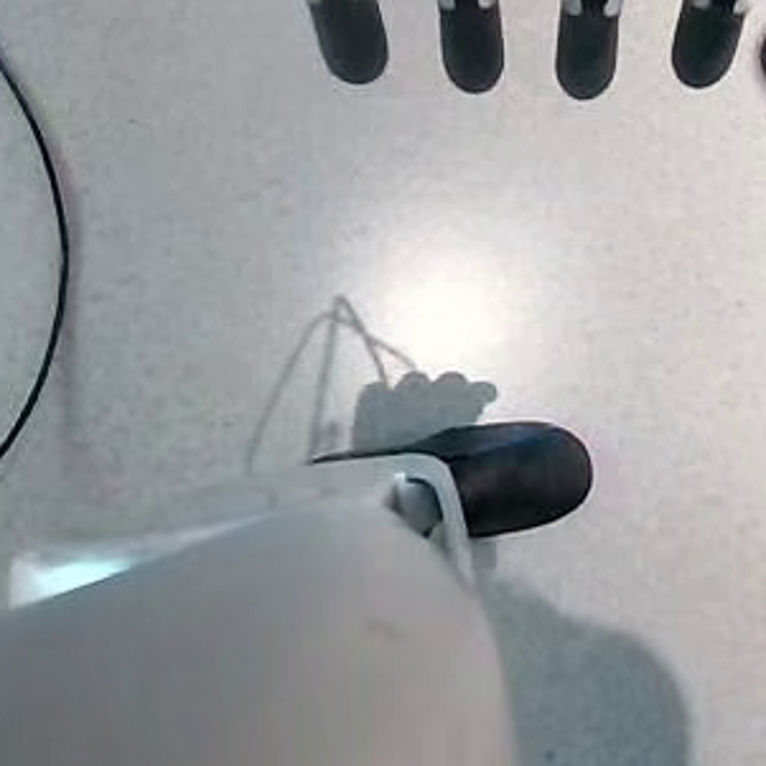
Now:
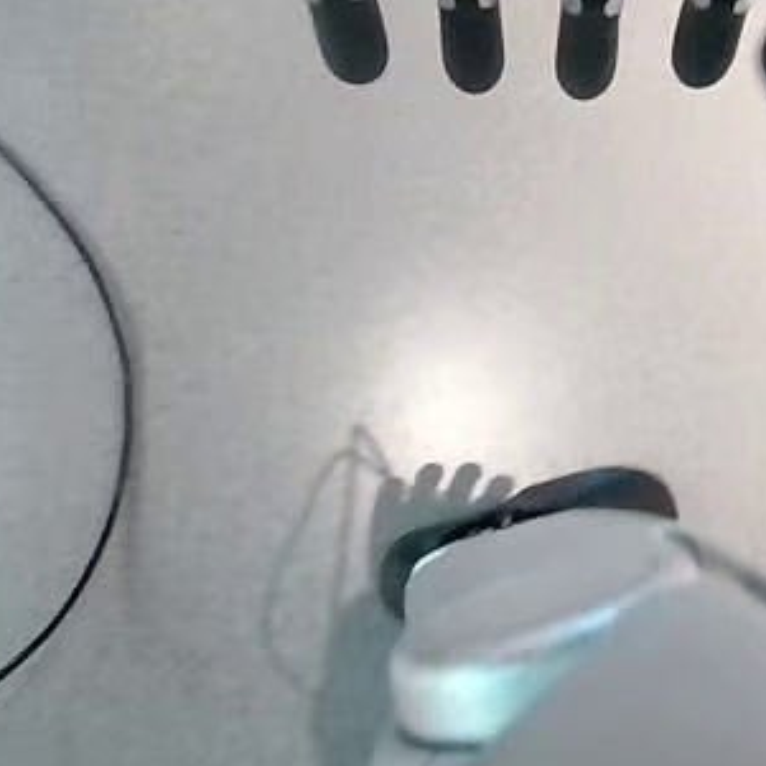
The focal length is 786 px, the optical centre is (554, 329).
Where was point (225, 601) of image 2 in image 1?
[137, 493]
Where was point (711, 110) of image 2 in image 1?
hidden
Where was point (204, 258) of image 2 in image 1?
[158, 150]
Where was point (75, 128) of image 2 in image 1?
out of view
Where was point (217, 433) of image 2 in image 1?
[149, 330]
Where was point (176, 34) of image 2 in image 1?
out of view
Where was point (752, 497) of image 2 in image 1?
[667, 468]
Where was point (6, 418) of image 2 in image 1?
out of view
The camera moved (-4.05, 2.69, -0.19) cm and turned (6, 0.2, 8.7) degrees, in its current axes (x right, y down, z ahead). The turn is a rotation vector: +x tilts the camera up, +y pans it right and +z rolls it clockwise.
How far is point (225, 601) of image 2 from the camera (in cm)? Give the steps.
Match in image 1: (137, 493)
Lens distortion: small
Corrected for the turn = (137, 493) rotated by (-6, -0.2, -8.7) degrees = (157, 646)
Shift in x = 157 - 225 = -68 px
Pixels from centre = 157 - 554 = -397 px
Depth = (focal length · move right - pixels from centre · move ahead) / shift = (786 · (-4.05) - (-397) · (-0.19)) / (-68) = (-3183.3 - 75.43) / (-68) = -3258.73 / (-68) = 47.9 cm
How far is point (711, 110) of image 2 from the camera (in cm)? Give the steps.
Match in image 1: hidden, so can't triangulate
Estimated depth ≈ 65.7 cm
